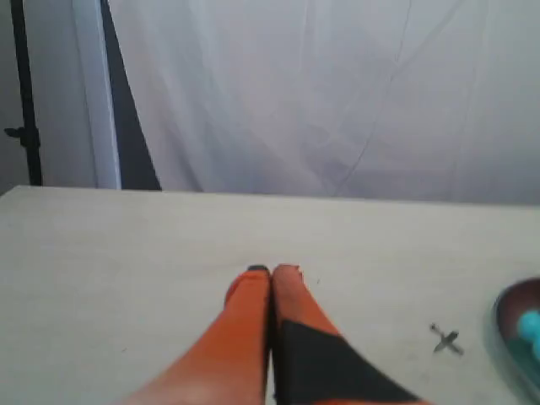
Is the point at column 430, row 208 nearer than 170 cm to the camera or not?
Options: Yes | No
Yes
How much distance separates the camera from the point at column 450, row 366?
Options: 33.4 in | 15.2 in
15.2 in
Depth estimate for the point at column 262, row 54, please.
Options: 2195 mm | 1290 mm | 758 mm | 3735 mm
758 mm
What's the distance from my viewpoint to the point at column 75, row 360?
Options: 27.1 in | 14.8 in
14.8 in
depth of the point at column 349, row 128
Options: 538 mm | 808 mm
808 mm
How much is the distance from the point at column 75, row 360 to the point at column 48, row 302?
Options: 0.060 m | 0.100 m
0.100 m
